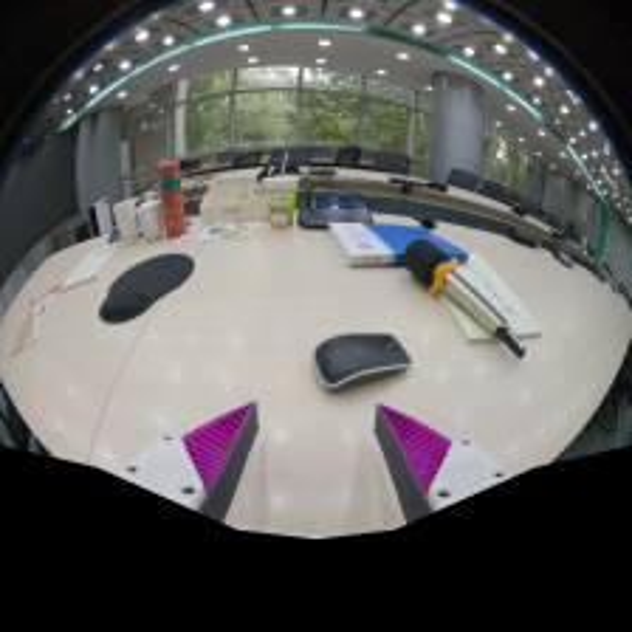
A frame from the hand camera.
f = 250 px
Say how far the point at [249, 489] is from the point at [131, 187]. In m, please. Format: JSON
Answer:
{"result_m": 6.08}
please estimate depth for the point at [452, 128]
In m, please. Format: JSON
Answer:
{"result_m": 2.57}
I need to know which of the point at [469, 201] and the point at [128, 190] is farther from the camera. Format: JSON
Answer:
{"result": "point at [128, 190]"}
